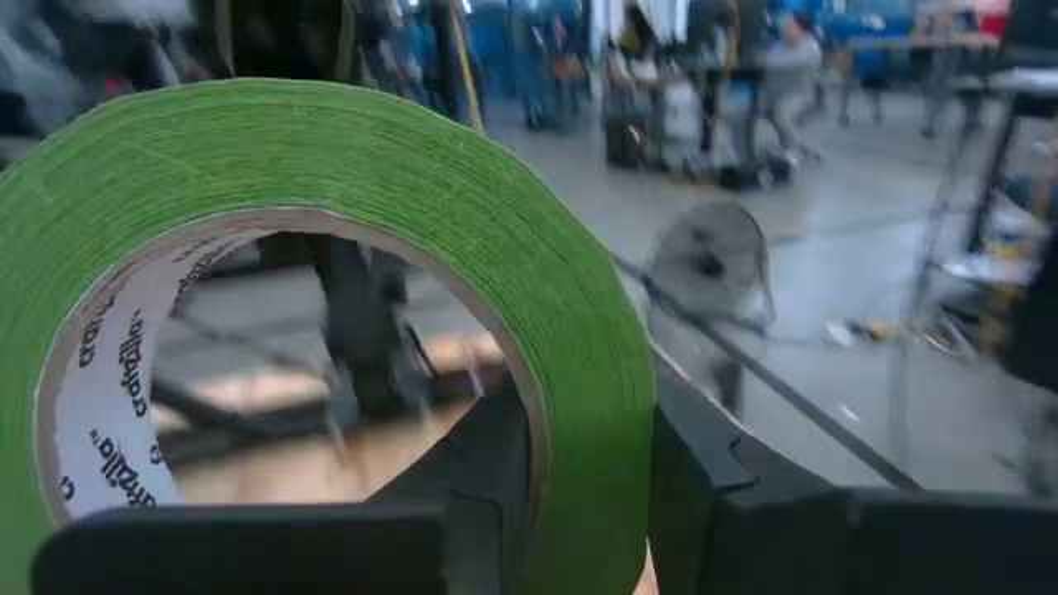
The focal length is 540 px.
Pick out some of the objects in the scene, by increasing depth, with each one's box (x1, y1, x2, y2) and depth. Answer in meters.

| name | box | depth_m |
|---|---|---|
| wooden table | [175, 336, 658, 595] | 0.604 |
| gray round fan | [646, 203, 775, 400] | 2.351 |
| wooden table | [832, 33, 1000, 126] | 5.858 |

